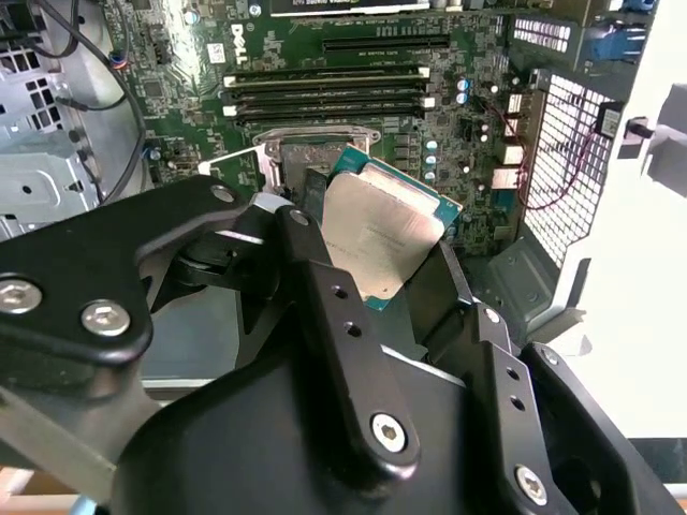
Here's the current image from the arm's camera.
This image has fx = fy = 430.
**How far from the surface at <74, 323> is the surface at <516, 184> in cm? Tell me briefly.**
Best guess: 32.8 centimeters.

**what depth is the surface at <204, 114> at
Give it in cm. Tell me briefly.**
It's 33.4 centimeters away.

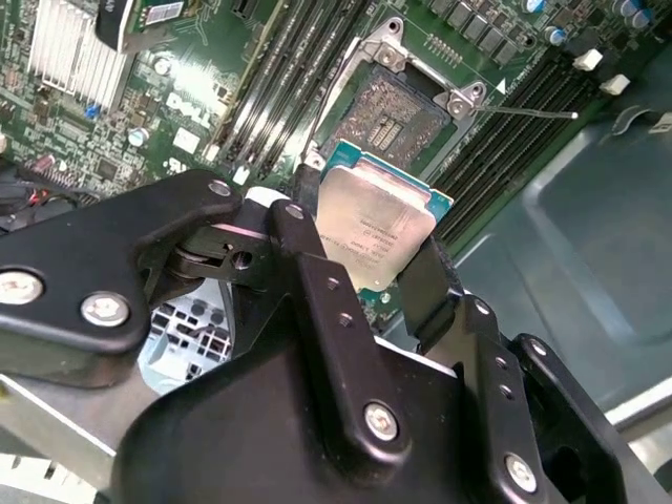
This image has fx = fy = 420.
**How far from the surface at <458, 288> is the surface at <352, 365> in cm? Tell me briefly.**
Best guess: 7.1 centimeters.

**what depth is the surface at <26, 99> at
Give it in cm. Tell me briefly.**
It's 23.6 centimeters away.

